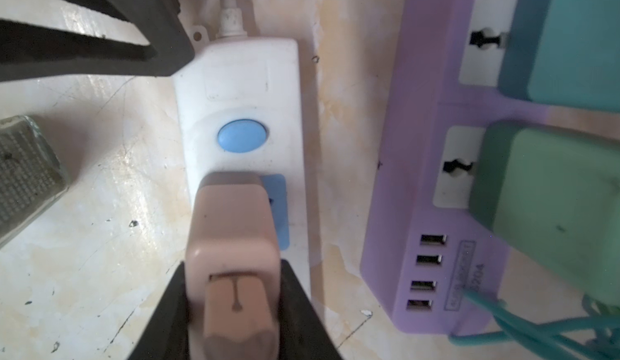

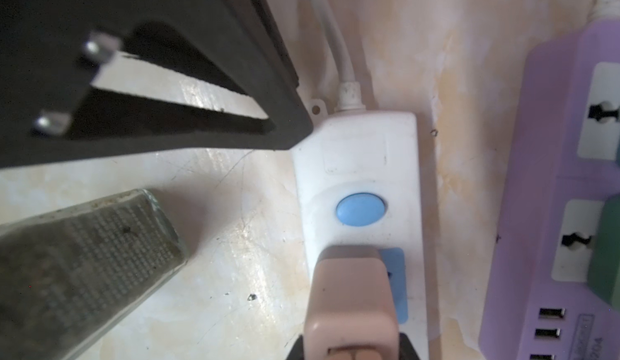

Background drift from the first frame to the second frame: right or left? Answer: Right
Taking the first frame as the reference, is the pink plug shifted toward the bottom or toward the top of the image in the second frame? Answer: Toward the bottom
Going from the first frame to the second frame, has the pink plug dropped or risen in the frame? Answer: Dropped
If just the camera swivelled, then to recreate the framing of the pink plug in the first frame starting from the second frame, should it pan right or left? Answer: Right
